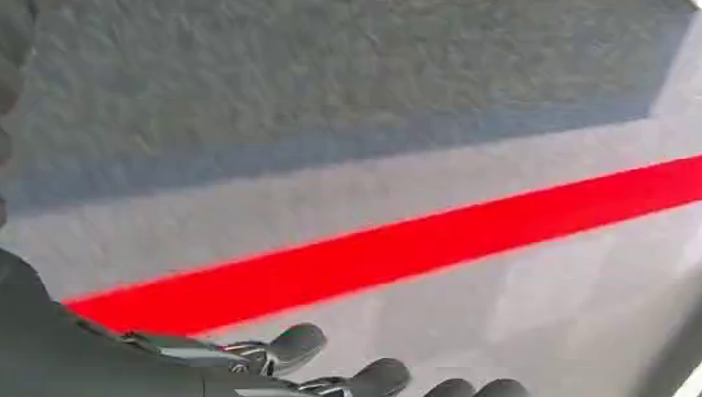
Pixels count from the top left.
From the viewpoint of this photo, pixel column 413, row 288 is 1.90 metres away.
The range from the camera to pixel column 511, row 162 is 1.77 metres.
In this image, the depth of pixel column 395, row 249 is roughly 0.50 metres.
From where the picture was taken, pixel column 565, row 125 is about 1.76 metres away.
